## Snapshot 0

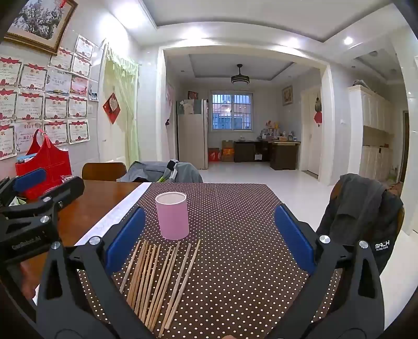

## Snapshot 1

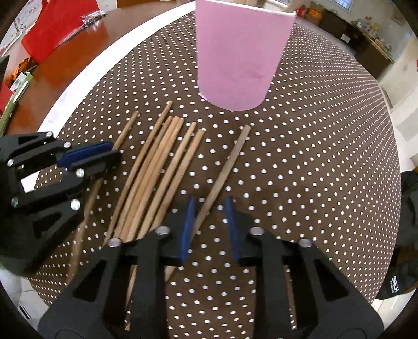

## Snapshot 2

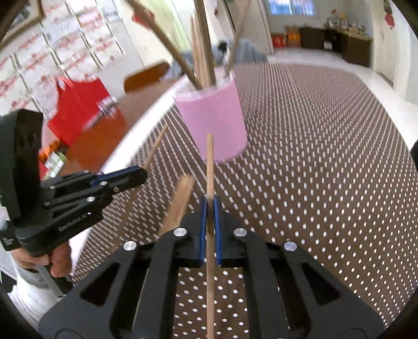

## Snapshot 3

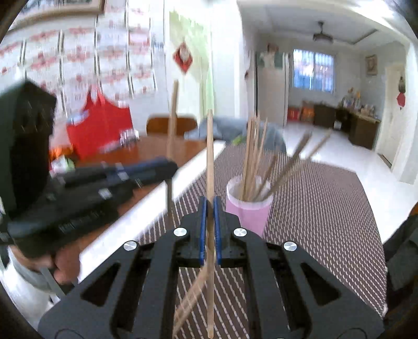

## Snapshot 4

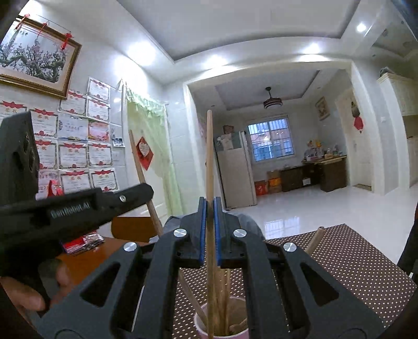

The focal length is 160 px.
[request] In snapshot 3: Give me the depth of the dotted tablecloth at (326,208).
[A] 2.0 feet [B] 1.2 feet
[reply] [B] 1.2 feet
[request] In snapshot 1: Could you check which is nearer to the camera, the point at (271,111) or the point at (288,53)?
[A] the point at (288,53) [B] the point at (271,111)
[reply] [B] the point at (271,111)
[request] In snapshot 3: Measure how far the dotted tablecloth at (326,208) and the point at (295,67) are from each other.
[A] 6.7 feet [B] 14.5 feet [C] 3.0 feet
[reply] [B] 14.5 feet
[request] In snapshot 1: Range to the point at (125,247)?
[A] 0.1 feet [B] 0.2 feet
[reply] [B] 0.2 feet
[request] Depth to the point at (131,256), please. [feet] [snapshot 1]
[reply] 0.2 feet.
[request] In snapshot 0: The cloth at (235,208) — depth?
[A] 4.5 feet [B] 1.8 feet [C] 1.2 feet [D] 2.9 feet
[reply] [B] 1.8 feet
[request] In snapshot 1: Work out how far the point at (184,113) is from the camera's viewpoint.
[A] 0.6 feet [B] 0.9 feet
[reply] [A] 0.6 feet
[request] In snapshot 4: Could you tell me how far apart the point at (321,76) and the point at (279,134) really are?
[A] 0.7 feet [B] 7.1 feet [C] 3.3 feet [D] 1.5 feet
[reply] [B] 7.1 feet
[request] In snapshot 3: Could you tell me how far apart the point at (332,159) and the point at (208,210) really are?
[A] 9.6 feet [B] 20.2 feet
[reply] [A] 9.6 feet
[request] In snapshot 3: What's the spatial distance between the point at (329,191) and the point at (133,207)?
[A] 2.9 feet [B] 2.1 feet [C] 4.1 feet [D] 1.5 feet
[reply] [B] 2.1 feet
